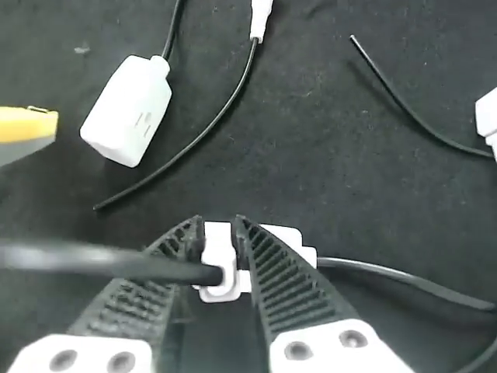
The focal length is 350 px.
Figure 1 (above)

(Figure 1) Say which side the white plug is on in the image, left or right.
left
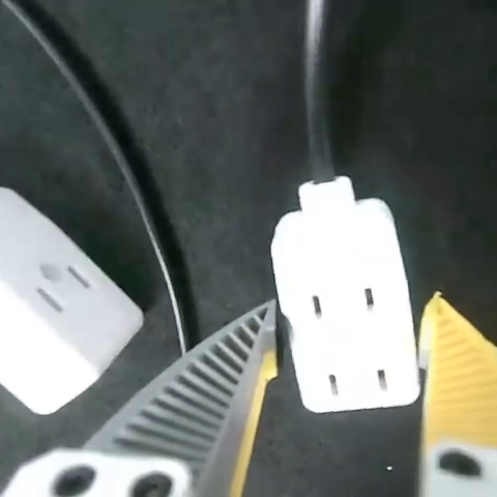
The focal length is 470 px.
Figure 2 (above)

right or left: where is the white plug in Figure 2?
right
